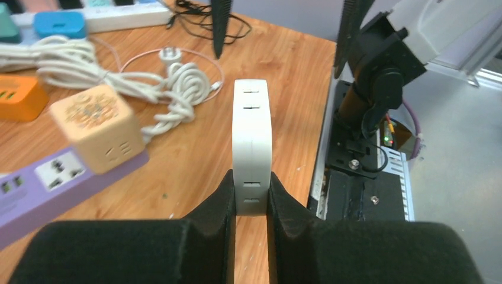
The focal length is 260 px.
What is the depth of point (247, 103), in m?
0.112
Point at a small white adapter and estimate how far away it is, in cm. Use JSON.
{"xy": [251, 121], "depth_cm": 10.4}
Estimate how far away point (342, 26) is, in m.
0.158
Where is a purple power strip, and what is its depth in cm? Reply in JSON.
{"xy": [37, 197], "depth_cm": 23.0}
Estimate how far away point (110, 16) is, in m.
0.441
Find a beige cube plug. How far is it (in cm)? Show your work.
Position in the image: (93, 115)
Edges: (78, 93), (125, 161)
Apparent span = sqrt((125 - 78)**2 + (161 - 93)**2) = 83 px
Real span ~ 7.5 cm
Distance from the camera = focal length * real span / apparent span = 260 * 7.5 / 83 = 23.5 cm
